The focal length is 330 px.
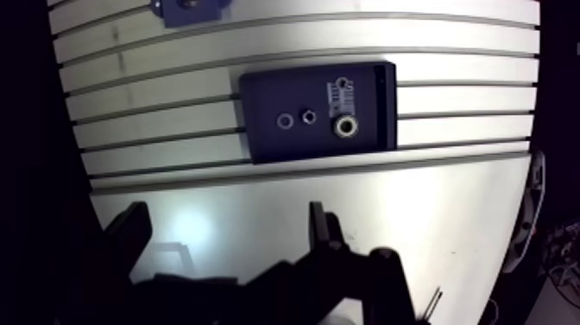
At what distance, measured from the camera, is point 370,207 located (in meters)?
0.523

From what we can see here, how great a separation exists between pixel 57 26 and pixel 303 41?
391 mm

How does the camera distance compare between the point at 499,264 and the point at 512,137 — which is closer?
the point at 512,137

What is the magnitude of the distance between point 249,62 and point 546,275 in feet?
7.996

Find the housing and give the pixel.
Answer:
[192,8]

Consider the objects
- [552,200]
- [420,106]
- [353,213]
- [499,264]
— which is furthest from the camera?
[552,200]

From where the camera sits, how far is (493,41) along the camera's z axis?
0.411m

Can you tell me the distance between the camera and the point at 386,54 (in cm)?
42.9

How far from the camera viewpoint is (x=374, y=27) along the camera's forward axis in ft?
1.355

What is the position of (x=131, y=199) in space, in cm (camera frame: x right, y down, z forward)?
(-26.0, 4.6, 51.2)

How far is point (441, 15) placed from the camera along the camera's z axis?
1.326ft

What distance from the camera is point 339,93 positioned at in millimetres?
447

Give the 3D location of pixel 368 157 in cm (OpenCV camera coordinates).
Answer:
(12.4, -2.1, 49.6)

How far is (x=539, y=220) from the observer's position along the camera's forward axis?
5.477 feet

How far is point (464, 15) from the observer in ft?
1.302

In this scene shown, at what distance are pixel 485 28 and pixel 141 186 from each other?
23.81 inches

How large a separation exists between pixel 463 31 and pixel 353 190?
30.3 centimetres

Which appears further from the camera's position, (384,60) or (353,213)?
(353,213)
